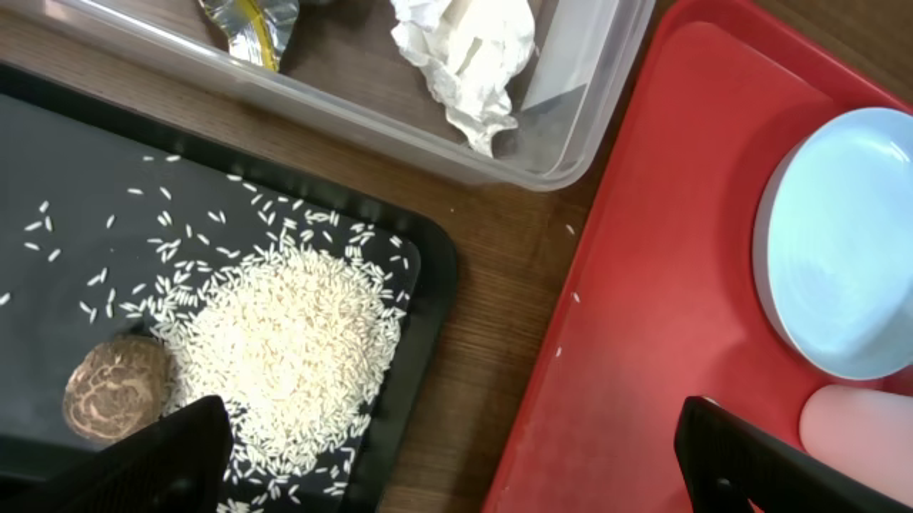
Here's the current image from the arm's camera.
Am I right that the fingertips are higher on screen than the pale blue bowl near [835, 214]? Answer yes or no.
No
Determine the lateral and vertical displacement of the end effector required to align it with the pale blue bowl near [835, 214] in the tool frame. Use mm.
Right by 268 mm / down by 43 mm
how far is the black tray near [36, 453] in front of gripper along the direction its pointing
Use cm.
7.9 cm
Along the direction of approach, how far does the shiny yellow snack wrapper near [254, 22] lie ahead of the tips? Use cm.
16.1 cm
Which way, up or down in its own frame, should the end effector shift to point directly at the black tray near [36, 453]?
Down
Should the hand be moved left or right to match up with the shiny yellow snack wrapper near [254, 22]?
Left
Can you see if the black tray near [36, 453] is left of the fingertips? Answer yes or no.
Yes
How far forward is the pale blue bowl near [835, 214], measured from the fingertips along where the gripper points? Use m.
0.235 m
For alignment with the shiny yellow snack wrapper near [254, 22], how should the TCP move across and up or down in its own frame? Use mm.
Left by 91 mm / up by 77 mm
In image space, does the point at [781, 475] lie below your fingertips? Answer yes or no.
Yes
